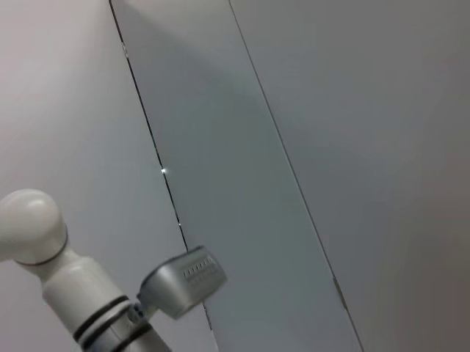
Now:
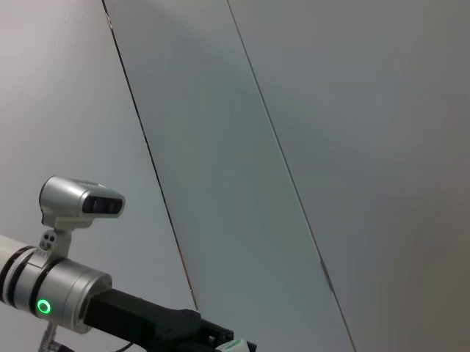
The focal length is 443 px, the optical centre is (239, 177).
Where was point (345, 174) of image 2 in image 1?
[356, 193]
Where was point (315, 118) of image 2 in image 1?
[325, 138]
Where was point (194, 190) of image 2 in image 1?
[207, 209]
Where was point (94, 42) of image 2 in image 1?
[109, 67]
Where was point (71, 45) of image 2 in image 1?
[88, 70]
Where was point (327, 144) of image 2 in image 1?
[337, 164]
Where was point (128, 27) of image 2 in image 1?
[142, 52]
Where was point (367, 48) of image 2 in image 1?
[375, 71]
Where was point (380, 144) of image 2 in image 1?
[390, 163]
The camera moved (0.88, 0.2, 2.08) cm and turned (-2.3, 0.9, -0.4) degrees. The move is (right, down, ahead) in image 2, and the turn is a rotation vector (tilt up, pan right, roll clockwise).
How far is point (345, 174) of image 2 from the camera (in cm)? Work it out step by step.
Same point in image 1: (356, 193)
Lens distortion: small
Corrected for the turn = (356, 193) rotated by (2.3, -0.9, 0.4) degrees = (348, 176)
Disparity in x = 348 - 345 = 3 px, too small to triangulate
Depth: about 62.0 cm
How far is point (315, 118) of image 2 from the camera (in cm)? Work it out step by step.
Same point in image 1: (325, 138)
Lens distortion: small
Corrected for the turn = (325, 138) rotated by (2.3, -0.9, 0.4) degrees = (318, 121)
Disparity in x = 318 - 315 = 3 px, too small to triangulate
Depth: about 65.0 cm
